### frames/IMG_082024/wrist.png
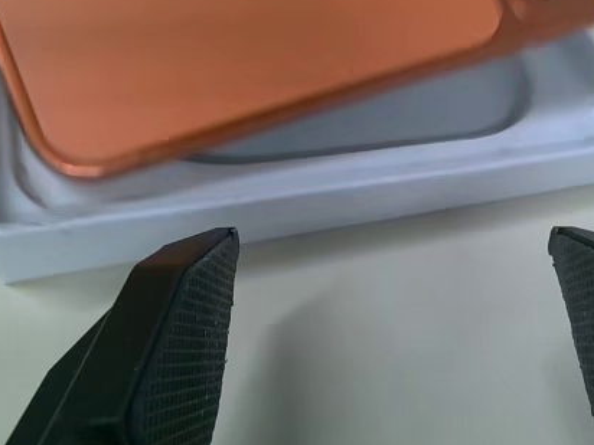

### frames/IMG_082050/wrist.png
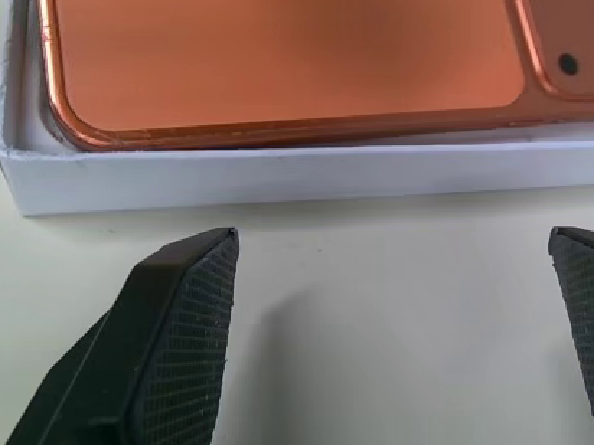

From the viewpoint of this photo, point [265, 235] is 0.13 m away.
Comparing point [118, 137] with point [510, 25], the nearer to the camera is point [118, 137].
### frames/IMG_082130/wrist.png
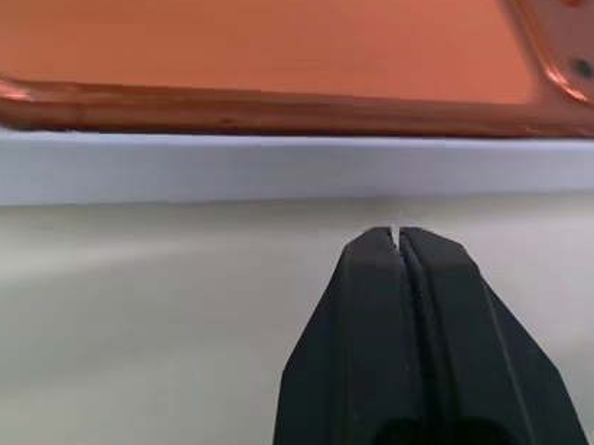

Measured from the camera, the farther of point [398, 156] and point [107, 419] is point [398, 156].
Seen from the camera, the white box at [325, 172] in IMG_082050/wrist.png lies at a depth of 0.13 m.
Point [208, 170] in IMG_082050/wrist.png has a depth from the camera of 0.12 m.
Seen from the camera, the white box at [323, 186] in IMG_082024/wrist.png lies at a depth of 0.14 m.
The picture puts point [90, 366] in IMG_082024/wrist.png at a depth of 0.06 m.
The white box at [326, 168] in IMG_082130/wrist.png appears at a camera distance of 0.11 m.
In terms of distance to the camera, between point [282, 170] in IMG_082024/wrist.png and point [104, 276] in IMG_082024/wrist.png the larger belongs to point [282, 170] in IMG_082024/wrist.png.
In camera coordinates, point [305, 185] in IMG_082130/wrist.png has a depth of 0.12 m.
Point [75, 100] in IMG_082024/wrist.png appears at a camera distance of 0.12 m.
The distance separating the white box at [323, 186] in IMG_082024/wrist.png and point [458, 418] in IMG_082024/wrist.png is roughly 0.06 m.
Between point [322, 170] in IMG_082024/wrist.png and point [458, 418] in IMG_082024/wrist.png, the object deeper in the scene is point [322, 170] in IMG_082024/wrist.png.
